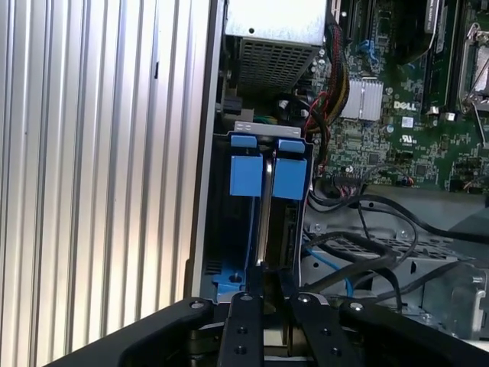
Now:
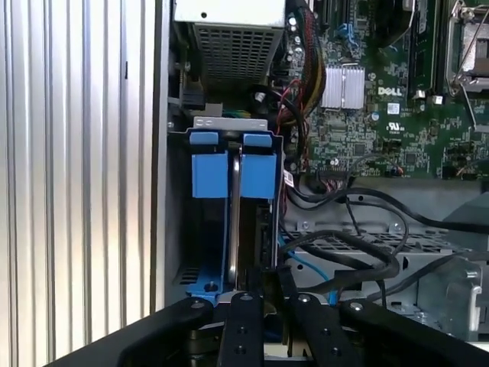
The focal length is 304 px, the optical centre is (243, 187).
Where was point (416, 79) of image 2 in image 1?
[430, 96]
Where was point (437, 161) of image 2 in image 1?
[445, 174]
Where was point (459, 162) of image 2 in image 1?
[466, 176]
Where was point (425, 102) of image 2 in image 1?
[438, 118]
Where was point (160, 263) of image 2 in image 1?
[199, 252]
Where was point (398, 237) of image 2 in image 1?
[405, 243]
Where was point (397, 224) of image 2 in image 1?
[404, 231]
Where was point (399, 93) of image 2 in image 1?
[413, 108]
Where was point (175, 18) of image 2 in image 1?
[226, 32]
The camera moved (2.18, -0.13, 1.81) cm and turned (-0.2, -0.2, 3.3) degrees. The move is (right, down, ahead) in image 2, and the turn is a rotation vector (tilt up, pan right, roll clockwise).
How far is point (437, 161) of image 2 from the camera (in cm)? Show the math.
Match in image 1: (445, 174)
Lens distortion: small
With the camera's turn undone = (445, 174) rotated by (0.2, 0.2, -3.3) degrees = (445, 161)
Shift in x = 445 − 437 = 8 px, too small to triangulate
Estimated depth ≈ 33.4 cm
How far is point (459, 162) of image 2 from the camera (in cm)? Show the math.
Match in image 1: (466, 176)
Lens distortion: small
With the camera's turn undone = (466, 176) rotated by (0.2, 0.2, -3.3) degrees = (467, 162)
Shift in x = 467 − 459 = 8 px, too small to triangulate
Estimated depth ≈ 33.3 cm
